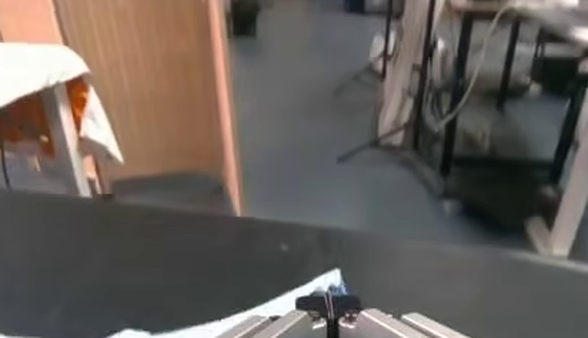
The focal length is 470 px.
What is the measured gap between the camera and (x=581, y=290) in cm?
34.3

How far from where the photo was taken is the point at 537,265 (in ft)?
1.208

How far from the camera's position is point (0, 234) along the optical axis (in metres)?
0.420

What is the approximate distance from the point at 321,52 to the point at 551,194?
8.672ft

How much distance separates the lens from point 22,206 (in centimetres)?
46.1

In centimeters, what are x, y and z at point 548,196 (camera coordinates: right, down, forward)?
(106.8, 11.4, 193.1)

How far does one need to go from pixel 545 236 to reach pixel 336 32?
3.606 m

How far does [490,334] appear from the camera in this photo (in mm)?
308

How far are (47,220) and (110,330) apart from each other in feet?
0.555

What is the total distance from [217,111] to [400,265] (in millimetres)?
1623

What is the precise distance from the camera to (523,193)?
193.6 centimetres

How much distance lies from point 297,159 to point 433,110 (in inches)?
27.15

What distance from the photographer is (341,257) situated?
382mm

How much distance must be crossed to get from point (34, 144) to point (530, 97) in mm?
3050

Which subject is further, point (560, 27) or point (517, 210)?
point (517, 210)

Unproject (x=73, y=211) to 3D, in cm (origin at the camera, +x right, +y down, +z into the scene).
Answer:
(-21.1, 4.1, 45.2)

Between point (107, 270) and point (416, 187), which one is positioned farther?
point (416, 187)

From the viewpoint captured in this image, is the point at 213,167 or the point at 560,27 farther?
the point at 213,167

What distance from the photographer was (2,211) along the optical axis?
17.77 inches

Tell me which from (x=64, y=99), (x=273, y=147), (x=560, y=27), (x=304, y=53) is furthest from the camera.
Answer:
(x=304, y=53)

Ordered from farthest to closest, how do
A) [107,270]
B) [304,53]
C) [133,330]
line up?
[304,53] → [107,270] → [133,330]

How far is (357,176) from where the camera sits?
218.8 centimetres

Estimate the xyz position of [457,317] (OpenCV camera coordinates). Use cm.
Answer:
(11.5, 10.4, 32.2)
